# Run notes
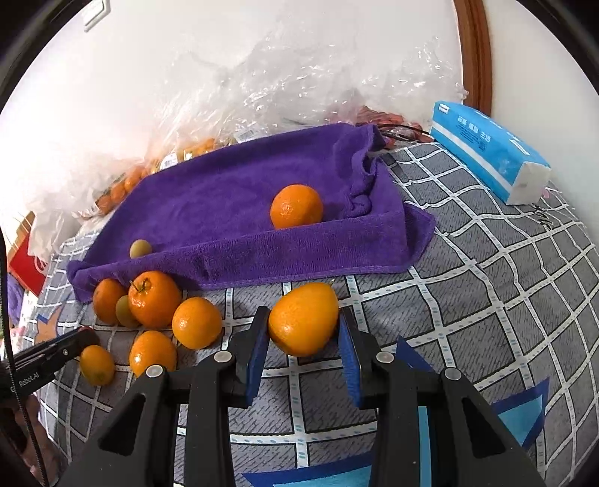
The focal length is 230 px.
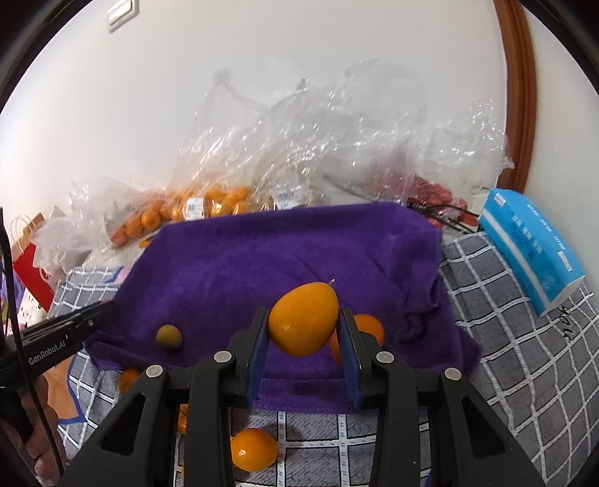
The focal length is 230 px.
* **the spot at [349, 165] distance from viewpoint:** 25 cm
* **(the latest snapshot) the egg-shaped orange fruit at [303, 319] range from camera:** 10 cm
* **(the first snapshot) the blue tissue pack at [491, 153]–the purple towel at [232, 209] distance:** 27 cm
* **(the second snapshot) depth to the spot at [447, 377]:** 6 cm
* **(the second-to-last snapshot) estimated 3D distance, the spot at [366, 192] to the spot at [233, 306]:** 14 cm
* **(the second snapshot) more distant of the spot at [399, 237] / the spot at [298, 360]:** The spot at [399, 237]
